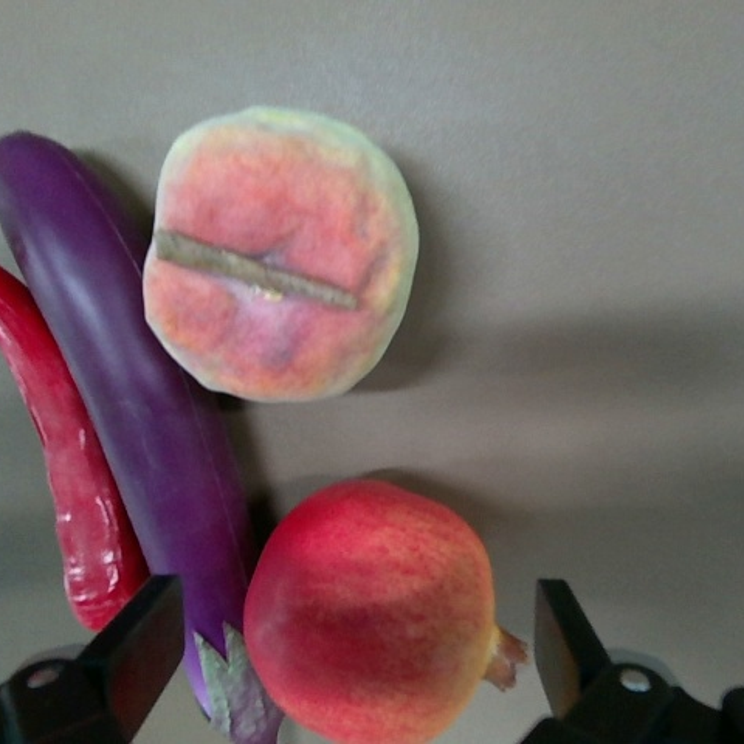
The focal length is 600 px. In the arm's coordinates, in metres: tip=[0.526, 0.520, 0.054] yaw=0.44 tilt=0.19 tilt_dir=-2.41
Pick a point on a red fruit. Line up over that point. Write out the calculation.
Red fruit: pixel (369, 611)
Spot straight below the gripper: (364, 592)
Error right in the picture ≈ 0.004 m
Error up in the picture ≈ 0.001 m
Picture right, in the arm's axes = (cos(yaw), sin(yaw)) = (cos(0.44), sin(0.44)) = (0.905, 0.426)
Picture up, in the arm's axes = (-sin(yaw), cos(yaw)) = (-0.426, 0.905)
Move = error right * picture right + error up * picture up = 0.004 * (0.905, 0.426) + 0.001 * (-0.426, 0.905) = (0.003, 0.003) m
Target = tip + move = (0.526, 0.520) + (0.003, 0.003) = (0.529, 0.523) m
Distance to move = sqrt(0.003^2 + 0.003^2) = 0.004 m
Lined up before moving (within 0.02 m)? 0.004 < 0.02, so yes
